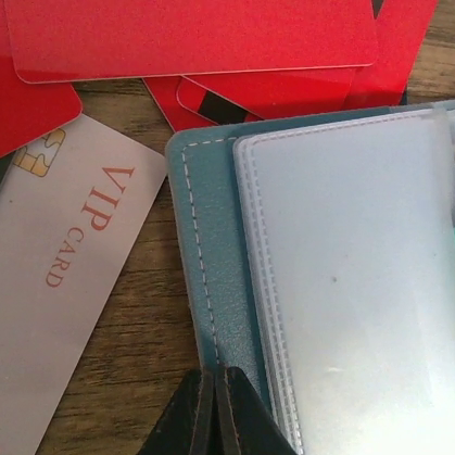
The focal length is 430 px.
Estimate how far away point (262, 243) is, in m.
0.09
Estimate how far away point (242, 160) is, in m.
0.09
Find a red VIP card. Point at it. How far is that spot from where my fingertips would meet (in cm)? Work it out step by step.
Where the fingertips would meet: pixel (215, 393), depth ~ 9.5 cm
Red VIP card: pixel (79, 27), depth ~ 9.0 cm
Ahead = object depth - fingertip depth = 9.0 - 9.5 = -0.5 cm
Right of the fingertips ~ -2.9 cm
Down from the fingertips ~ -8.0 cm
Total distance = sqrt(ahead**2 + right**2 + down**2) = sqrt((-0.5)**2 + (-2.9)**2 + (-8.0)**2) = 8.5 cm
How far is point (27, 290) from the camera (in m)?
0.09
